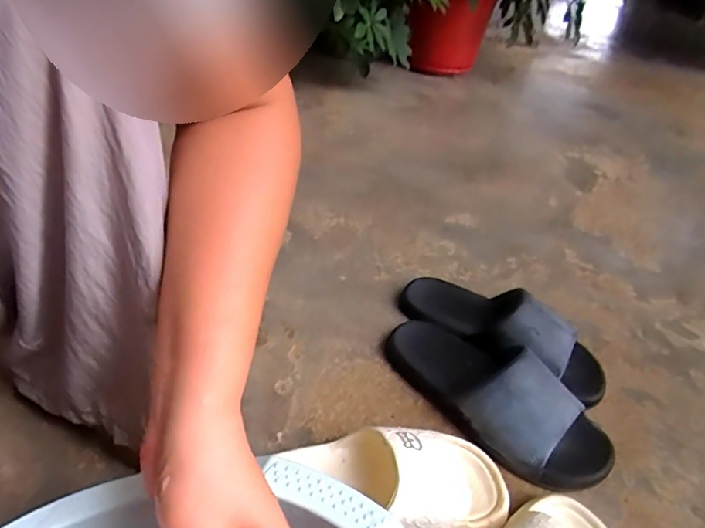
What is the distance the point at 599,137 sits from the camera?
4.142ft

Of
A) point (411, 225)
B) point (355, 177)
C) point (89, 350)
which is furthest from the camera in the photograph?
point (355, 177)

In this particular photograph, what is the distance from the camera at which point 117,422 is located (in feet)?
1.421

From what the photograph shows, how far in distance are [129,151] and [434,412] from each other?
42.2 centimetres

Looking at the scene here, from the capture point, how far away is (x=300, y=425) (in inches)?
21.26

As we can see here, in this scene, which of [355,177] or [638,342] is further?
[355,177]

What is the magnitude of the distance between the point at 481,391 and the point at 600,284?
14.66 inches

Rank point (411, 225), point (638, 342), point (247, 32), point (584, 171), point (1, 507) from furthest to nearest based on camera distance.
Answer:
point (584, 171) > point (411, 225) > point (638, 342) > point (1, 507) > point (247, 32)

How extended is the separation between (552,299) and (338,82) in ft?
2.761

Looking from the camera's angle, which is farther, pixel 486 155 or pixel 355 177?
pixel 486 155

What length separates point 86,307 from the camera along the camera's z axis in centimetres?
34.4

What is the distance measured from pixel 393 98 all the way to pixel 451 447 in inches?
40.95

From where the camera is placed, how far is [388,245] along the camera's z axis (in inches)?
31.38

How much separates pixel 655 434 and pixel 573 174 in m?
0.639

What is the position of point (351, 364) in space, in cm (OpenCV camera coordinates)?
(-0.1, 12.2, 60.6)

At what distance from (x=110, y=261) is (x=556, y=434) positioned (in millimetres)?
431

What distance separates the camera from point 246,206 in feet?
1.052

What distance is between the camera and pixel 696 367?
25.43 inches

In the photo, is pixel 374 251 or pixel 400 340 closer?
pixel 400 340

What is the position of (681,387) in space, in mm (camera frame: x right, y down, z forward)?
(409, 154, 625)

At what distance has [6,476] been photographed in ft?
1.541

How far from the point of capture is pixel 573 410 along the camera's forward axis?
0.516 metres

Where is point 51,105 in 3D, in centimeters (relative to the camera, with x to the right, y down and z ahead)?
(-15.1, -8.0, 25.2)
